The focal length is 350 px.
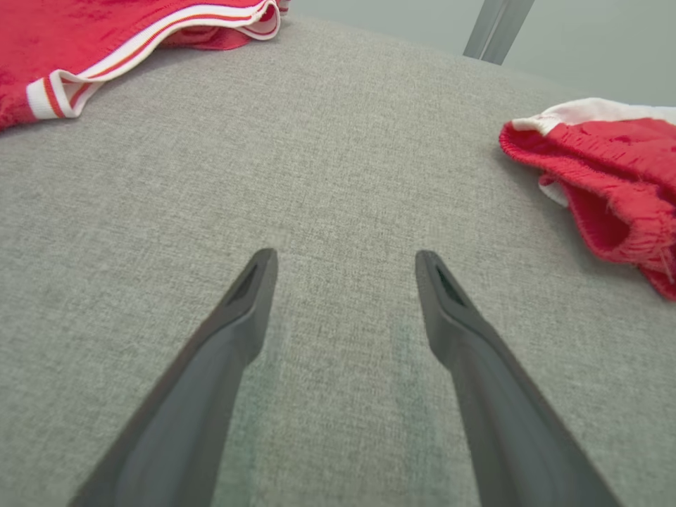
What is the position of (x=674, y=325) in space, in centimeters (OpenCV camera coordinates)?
(15.1, 3.2, 15.0)

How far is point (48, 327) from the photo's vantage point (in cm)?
11.6

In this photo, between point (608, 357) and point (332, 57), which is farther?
point (332, 57)

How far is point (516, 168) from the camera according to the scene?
0.198m

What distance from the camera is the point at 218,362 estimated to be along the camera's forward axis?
0.236 feet

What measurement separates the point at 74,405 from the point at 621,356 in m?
0.200

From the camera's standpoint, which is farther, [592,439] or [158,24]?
[158,24]

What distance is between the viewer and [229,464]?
10.4cm

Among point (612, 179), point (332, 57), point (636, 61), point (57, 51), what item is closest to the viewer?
point (612, 179)

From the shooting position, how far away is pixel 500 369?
6.8cm

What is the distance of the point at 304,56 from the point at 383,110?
0.083 m

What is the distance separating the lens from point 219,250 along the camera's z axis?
0.140m

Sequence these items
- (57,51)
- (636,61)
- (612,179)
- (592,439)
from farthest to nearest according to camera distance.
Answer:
1. (636,61)
2. (57,51)
3. (612,179)
4. (592,439)

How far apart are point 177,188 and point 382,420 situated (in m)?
0.129

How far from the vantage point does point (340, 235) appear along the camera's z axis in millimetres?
153

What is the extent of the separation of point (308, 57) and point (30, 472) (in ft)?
0.868

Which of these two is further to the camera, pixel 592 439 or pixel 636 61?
pixel 636 61

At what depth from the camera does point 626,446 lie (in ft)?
0.394

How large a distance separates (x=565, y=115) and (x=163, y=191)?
216mm

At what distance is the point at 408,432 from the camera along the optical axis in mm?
115

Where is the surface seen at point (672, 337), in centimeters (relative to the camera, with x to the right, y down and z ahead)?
(14.6, 3.7, 14.7)

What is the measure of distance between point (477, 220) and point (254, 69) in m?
0.173

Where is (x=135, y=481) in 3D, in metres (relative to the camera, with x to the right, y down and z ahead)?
(-0.031, 0.035, 0.052)
